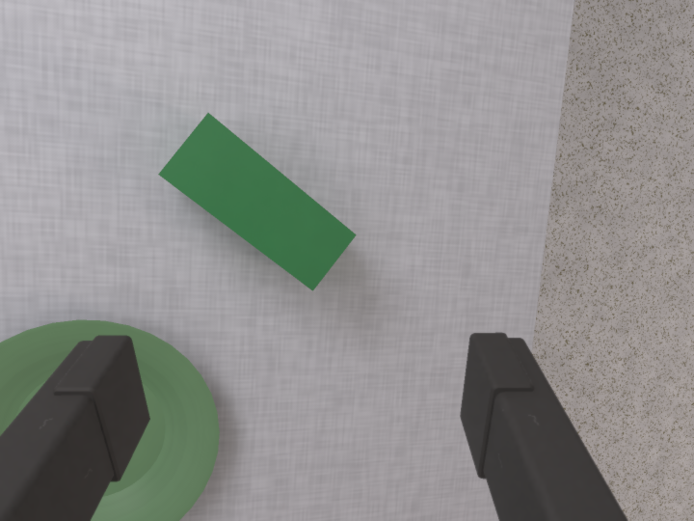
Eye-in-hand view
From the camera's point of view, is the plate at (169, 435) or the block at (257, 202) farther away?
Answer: plate
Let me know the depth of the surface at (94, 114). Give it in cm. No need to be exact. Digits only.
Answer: 31
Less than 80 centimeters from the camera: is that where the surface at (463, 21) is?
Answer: Yes.
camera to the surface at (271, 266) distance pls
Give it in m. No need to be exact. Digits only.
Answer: 0.35
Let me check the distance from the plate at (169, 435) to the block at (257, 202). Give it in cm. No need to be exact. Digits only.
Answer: 18
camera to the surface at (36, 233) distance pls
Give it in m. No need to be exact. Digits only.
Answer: 0.31
